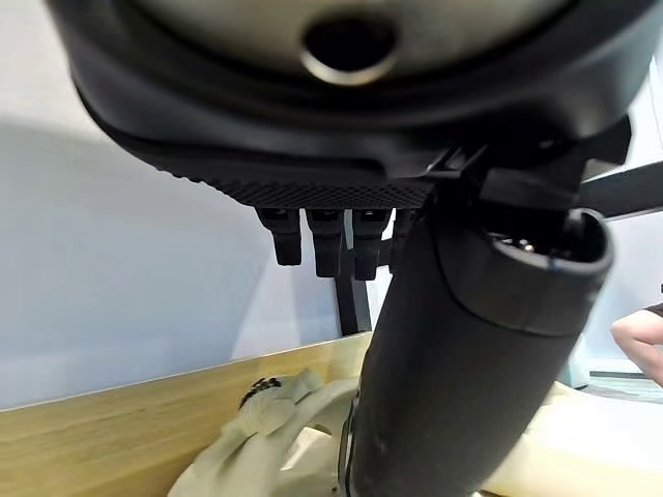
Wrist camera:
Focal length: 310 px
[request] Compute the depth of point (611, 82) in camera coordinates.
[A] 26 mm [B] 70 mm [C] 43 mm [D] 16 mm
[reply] C
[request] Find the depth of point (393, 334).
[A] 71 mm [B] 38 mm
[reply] A
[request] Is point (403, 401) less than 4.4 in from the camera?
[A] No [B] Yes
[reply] B
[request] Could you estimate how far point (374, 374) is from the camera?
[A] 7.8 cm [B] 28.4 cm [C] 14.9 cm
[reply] A
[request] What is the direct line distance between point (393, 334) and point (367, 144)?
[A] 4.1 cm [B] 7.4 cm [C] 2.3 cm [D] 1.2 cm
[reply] A
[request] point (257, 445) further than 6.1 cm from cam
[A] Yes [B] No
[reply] A
